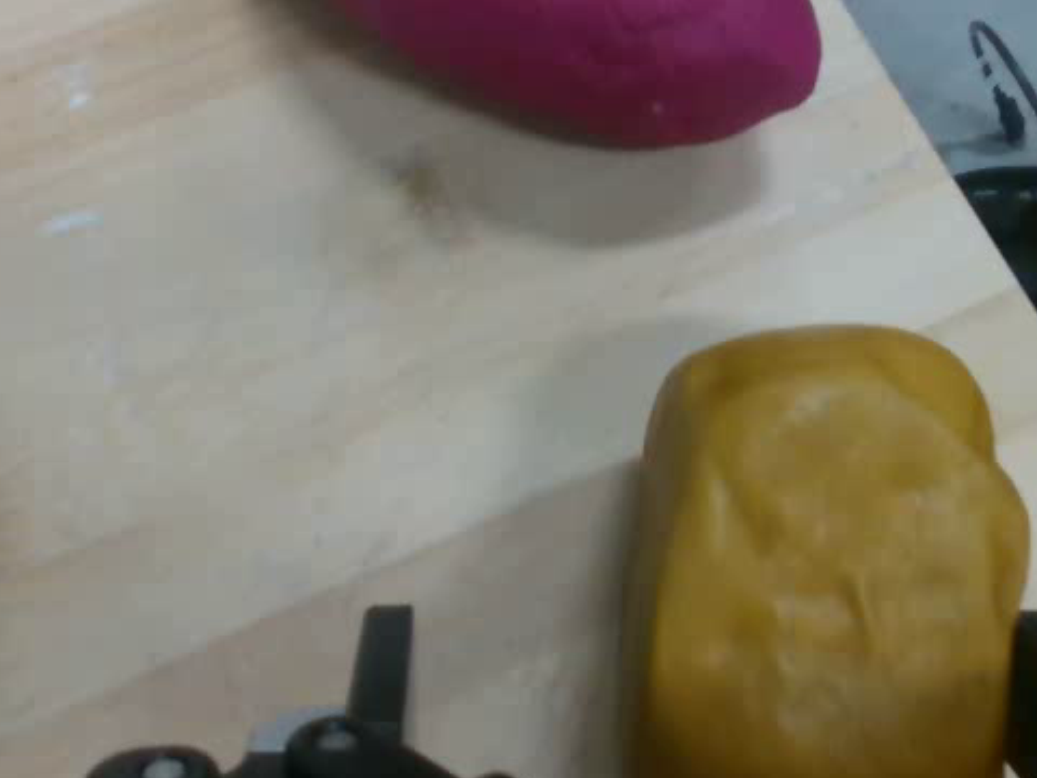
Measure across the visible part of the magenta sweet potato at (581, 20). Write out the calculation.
Actual span ≈ 8.6 cm
Endpoints: (344, 20), (815, 20)
Span in the image = 815 − 344 = 471 px
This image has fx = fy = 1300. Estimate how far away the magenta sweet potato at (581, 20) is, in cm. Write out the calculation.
Depth = focal length × actual span ÷ span in the image = 1300 × 8.6 ÷ 471 = 23.7 cm
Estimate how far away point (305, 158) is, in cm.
25.2
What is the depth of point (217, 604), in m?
0.23
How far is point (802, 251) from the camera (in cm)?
25.2
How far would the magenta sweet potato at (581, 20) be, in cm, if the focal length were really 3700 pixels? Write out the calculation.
Depth = focal length × actual span ÷ span in the image = 3700 × 8.6 ÷ 471 = 67.6 cm
